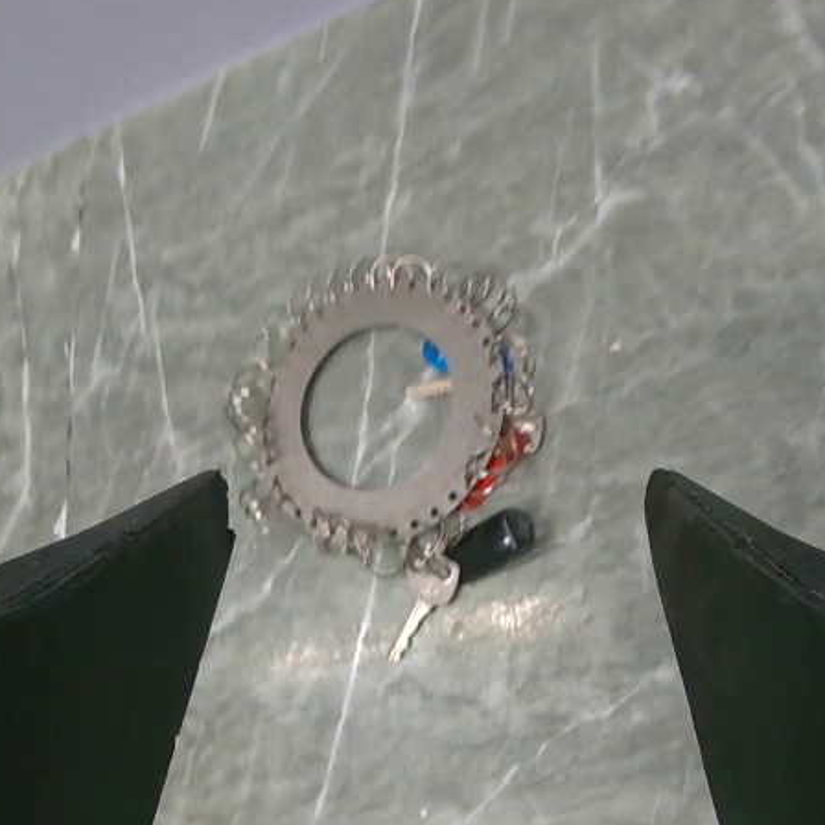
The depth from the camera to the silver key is 33 cm.
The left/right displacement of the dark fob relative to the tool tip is 2 cm right.
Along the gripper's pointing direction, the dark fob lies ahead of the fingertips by 7 cm.
